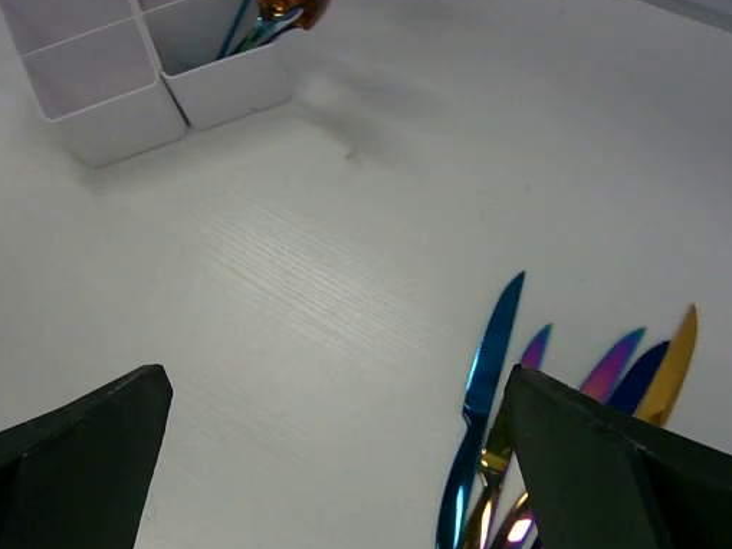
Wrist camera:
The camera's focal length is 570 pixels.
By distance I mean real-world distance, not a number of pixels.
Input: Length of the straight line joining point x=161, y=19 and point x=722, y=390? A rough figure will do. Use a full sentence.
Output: The actual distance between point x=161, y=19 and point x=722, y=390 is close to 0.48 m.
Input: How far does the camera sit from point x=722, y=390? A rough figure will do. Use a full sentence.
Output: The range from the camera to point x=722, y=390 is 0.39 m.
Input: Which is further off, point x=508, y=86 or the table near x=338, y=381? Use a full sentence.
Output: Of point x=508, y=86 and the table near x=338, y=381, the one farther from the camera is point x=508, y=86.
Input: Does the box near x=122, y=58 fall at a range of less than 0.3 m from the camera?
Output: no
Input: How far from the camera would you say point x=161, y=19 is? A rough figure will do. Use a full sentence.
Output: The distance from the camera to point x=161, y=19 comes out to 0.43 m.
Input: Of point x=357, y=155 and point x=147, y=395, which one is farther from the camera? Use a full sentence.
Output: Of point x=147, y=395 and point x=357, y=155, the camera is farther from point x=357, y=155.
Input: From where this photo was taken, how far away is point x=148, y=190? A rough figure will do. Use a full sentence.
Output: Point x=148, y=190 has a depth from the camera of 0.47 m.
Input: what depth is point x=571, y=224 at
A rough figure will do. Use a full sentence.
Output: Measured from the camera, point x=571, y=224 is 0.44 m away.
